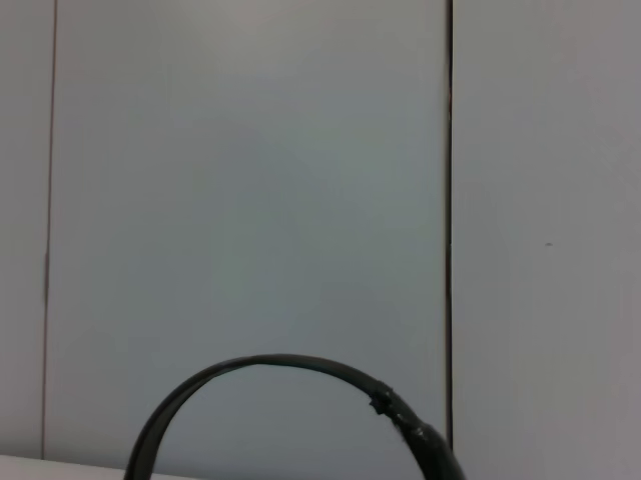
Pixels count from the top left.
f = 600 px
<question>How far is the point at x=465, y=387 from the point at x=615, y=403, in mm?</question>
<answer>roughly 107 millimeters</answer>
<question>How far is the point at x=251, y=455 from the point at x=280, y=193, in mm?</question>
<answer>roughly 234 millimeters</answer>
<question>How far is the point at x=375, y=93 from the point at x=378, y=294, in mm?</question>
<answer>roughly 172 millimeters</answer>
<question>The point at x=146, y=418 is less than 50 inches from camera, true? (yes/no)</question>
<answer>yes</answer>
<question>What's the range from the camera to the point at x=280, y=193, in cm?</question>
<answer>The point at x=280, y=193 sits about 54.4 centimeters away.</answer>
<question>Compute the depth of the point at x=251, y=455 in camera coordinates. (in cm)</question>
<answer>Somewhere near 53.8 centimeters.</answer>
